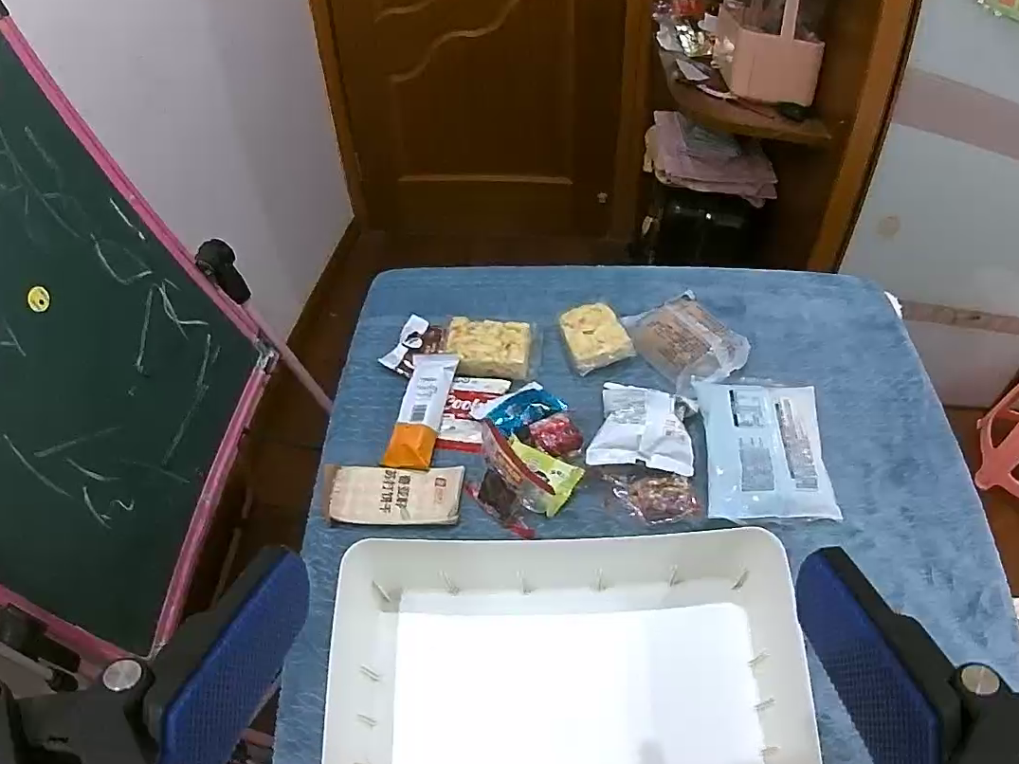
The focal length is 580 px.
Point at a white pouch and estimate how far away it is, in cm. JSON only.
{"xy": [640, 432], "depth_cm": 49.1}
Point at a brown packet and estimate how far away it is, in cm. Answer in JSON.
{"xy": [393, 494], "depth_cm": 49.6}
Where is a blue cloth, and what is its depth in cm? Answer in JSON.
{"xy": [889, 464], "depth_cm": 51.8}
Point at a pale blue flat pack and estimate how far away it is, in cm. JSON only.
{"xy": [767, 449], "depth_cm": 50.0}
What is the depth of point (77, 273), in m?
0.50
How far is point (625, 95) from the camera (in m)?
1.45
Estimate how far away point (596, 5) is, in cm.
126.7
